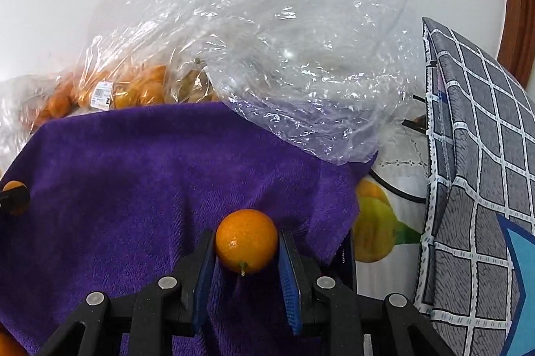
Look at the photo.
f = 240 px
The span of the small yellow-brown round fruit seen at x=247, y=238 from edge to edge is 29 mm.
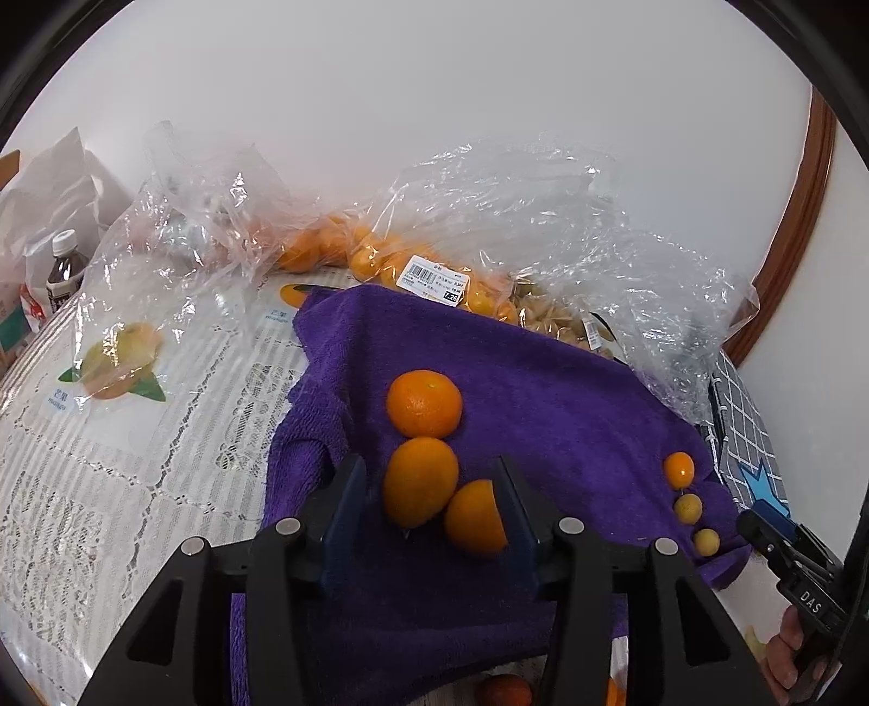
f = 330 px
The span of the small orange fruit seen at x=421, y=479 from edge to edge is 30 mm.
